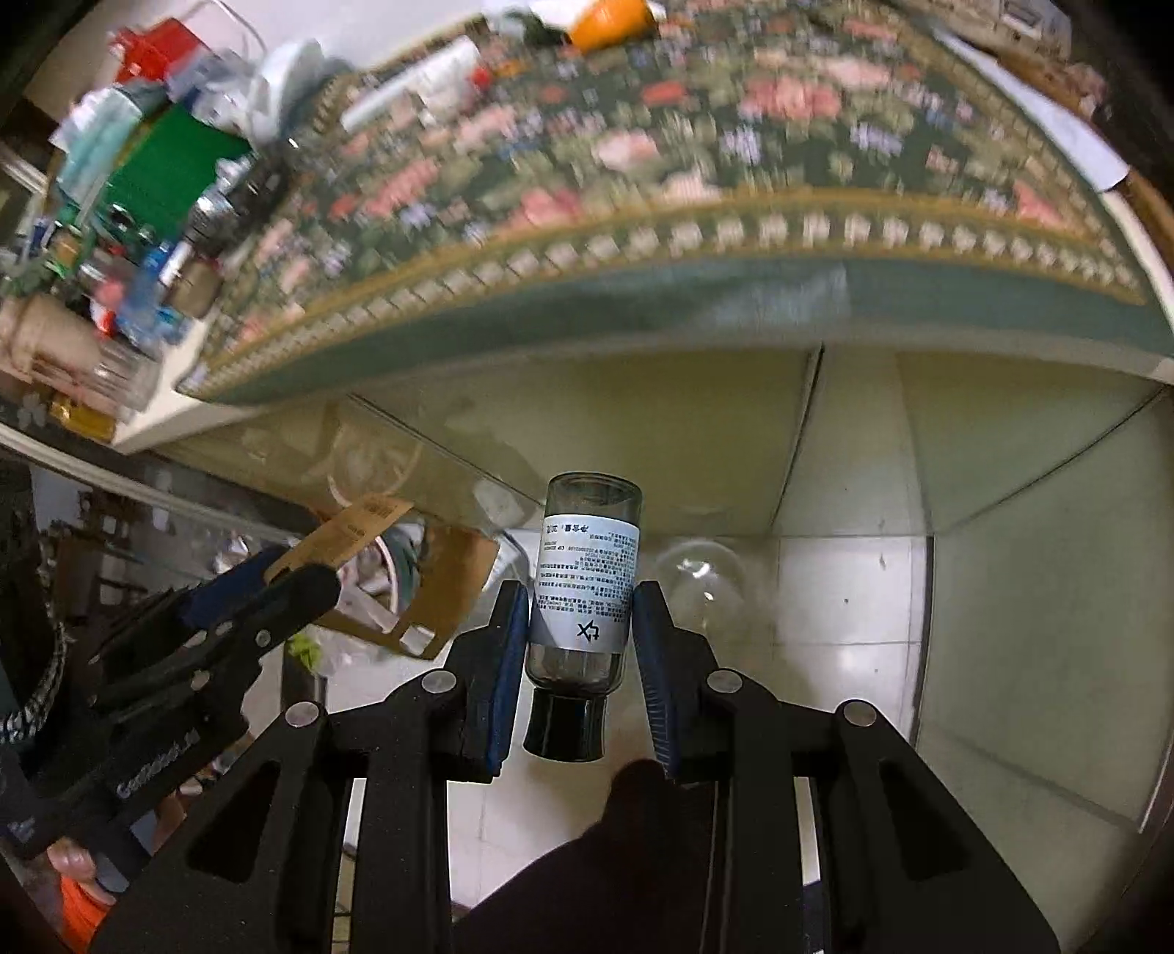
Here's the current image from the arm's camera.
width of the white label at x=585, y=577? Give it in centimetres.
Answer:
2.4
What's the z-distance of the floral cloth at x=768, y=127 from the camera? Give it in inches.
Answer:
5.8
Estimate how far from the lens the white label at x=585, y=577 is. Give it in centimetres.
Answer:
10.8
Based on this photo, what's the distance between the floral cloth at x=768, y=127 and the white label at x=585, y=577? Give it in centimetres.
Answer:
21.3
